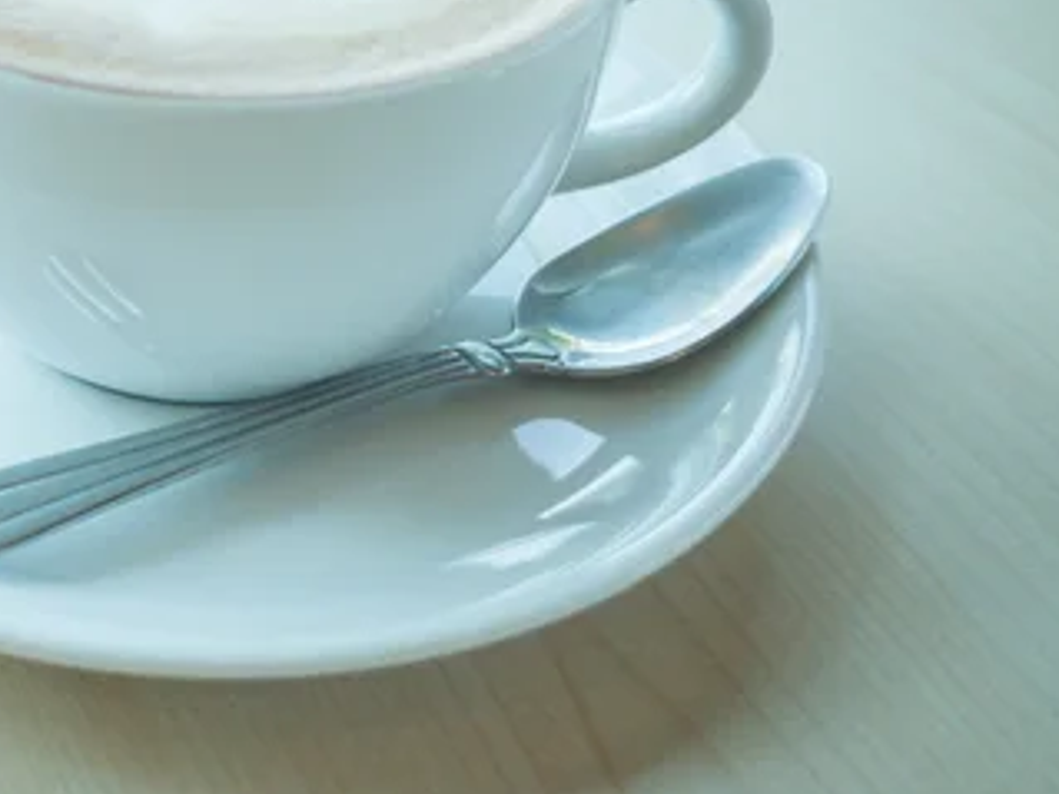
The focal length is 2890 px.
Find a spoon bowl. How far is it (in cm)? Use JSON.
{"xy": [675, 270], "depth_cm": 37.4}
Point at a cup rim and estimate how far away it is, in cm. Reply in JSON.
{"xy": [214, 101], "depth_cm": 31.3}
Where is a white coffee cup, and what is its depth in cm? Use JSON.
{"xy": [247, 177], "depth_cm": 31.8}
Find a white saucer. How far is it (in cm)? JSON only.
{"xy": [204, 563], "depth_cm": 32.8}
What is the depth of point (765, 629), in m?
0.33
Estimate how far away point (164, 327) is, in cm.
33.9
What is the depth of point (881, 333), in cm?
38.3
